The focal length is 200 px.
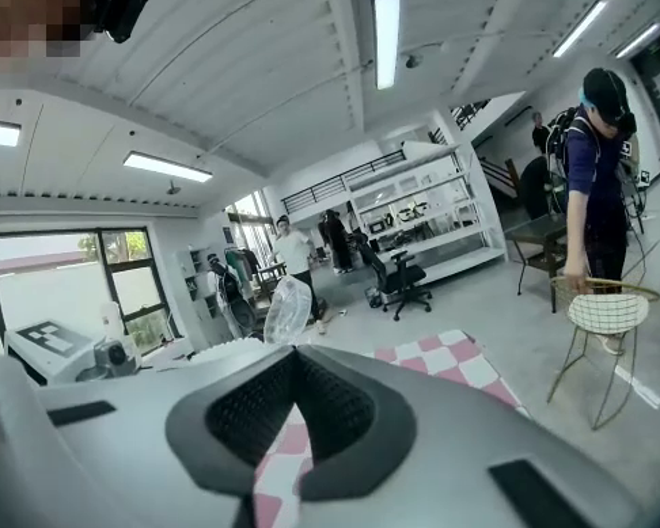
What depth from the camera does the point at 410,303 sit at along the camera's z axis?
279.3 centimetres

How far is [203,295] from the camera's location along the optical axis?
3.197 m

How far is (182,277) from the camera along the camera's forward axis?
286.3 cm

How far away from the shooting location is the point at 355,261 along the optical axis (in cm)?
556.8

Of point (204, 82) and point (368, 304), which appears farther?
point (368, 304)

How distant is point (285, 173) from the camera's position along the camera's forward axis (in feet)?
11.459

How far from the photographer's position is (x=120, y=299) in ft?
7.283

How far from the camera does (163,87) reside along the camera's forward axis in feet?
3.313

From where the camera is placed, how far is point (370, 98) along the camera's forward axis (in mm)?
2442

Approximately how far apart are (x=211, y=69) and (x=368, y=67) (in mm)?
1741

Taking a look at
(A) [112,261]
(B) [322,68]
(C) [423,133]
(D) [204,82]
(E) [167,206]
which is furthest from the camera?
(C) [423,133]

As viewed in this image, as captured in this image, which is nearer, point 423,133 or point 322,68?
point 322,68

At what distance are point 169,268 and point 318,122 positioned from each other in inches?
135.38

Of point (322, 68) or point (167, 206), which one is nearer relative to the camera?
point (322, 68)

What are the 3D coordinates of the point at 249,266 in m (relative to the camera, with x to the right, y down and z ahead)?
(-2.019, 0.089, 4.876)

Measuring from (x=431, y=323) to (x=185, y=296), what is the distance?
3585mm

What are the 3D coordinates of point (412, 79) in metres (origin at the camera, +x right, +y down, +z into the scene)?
(1.269, -2.547, 2.194)

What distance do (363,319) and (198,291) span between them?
2.793m

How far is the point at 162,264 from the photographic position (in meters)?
2.942

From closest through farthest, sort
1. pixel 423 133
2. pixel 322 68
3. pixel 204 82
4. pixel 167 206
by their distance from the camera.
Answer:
pixel 204 82
pixel 322 68
pixel 167 206
pixel 423 133

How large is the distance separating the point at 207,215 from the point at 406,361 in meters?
4.672

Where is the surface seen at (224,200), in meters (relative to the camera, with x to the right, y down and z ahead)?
(-2.189, -1.331, 3.788)

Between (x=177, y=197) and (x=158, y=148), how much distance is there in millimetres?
1630
